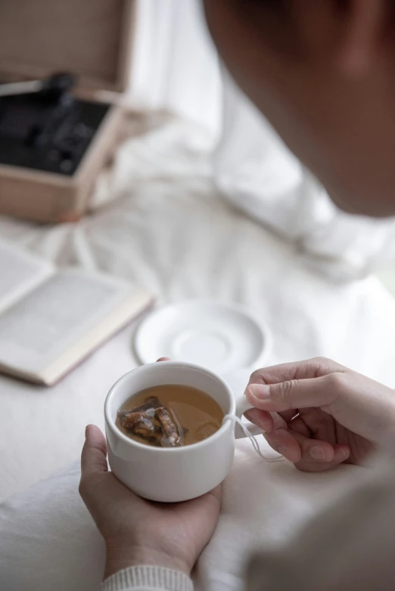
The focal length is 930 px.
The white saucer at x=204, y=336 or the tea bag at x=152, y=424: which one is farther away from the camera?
white saucer
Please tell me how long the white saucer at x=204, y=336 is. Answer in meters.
0.132
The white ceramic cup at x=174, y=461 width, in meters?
0.087
